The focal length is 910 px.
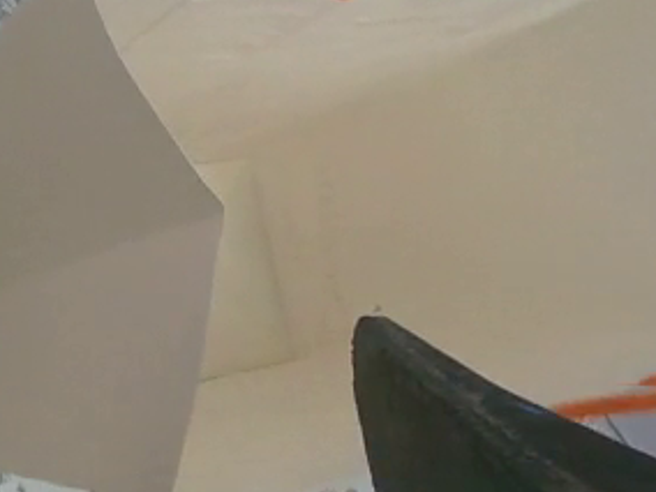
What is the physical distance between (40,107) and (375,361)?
99 mm

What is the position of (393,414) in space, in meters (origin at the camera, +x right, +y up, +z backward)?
(0.009, -0.023, -0.131)

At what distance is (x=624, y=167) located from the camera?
295mm

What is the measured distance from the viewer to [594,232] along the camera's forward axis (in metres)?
0.304

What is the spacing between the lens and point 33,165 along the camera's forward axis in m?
0.201

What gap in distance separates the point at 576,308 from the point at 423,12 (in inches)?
4.67

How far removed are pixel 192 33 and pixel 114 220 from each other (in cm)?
5.5

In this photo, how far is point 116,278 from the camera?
183 mm

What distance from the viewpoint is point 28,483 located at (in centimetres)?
39.7

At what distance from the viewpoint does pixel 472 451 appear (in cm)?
10.1

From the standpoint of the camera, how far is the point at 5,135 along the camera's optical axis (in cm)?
20.8

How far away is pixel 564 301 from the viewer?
31.3 cm

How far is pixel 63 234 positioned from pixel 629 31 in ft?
0.589

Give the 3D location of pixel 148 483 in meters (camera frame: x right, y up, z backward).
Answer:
(-0.034, -0.046, -0.173)

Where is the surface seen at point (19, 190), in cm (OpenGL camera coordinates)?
(-7.4, 1.3, -20.9)

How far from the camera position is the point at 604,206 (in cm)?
30.2

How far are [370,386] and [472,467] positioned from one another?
0.144 feet
